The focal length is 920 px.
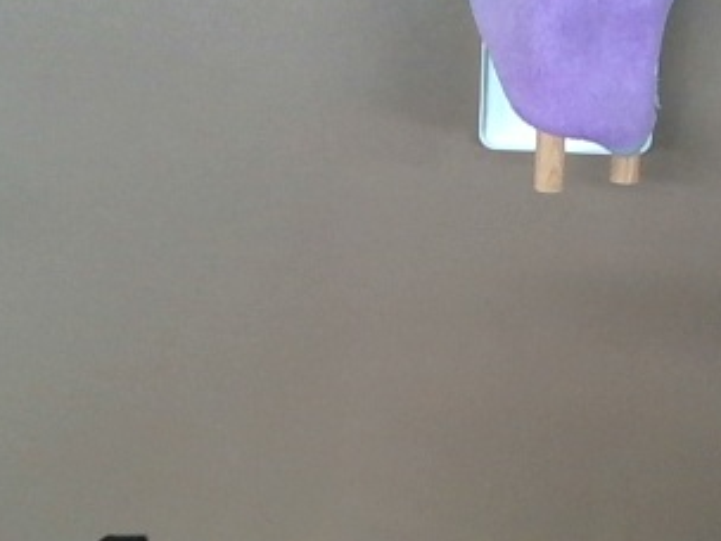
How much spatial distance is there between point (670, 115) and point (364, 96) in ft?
0.62

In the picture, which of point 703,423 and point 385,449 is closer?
point 703,423

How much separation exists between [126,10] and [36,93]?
0.265ft

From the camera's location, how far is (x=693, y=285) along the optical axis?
0.57m

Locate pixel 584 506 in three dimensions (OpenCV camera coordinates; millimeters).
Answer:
(156, 163, 625)

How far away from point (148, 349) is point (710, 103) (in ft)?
1.32

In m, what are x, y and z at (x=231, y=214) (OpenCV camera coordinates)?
(-0.081, -0.036, 0.607)

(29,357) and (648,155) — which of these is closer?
(648,155)

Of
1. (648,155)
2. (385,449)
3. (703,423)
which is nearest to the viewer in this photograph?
(648,155)

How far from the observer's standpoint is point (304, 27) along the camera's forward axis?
0.56 m

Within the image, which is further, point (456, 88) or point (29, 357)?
point (29, 357)

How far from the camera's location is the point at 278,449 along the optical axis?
0.65 metres

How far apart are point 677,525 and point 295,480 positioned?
26.7 cm

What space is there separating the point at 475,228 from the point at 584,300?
0.09m

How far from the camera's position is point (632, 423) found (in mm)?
602

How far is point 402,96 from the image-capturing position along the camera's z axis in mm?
567

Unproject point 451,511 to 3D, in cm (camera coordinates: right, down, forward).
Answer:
(6.5, 16.8, 64.3)

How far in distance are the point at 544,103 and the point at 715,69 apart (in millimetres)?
168

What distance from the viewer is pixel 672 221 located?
1.834 feet

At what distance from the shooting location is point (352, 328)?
616 millimetres

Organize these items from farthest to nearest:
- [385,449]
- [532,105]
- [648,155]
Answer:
[385,449] → [648,155] → [532,105]

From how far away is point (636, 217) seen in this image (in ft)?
1.84

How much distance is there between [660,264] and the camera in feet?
1.86
